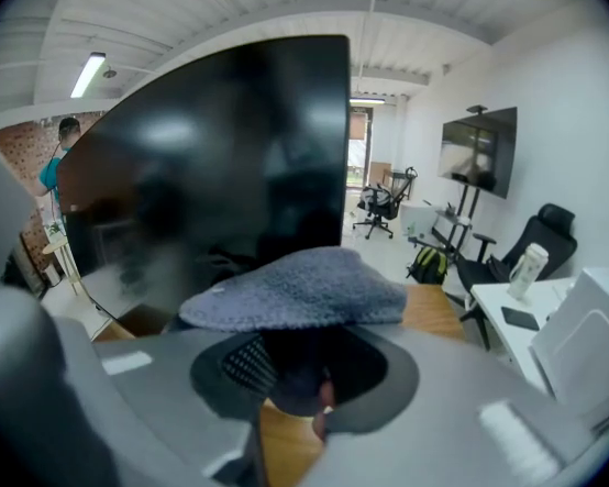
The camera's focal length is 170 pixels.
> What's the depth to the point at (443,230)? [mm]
2021 millimetres.
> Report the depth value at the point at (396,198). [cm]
193.0 centimetres.
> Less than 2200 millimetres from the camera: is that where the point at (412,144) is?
No.
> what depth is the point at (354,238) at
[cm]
227.9 centimetres.
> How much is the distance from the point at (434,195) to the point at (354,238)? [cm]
167.2 centimetres.
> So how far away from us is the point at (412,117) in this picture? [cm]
278.1 centimetres.
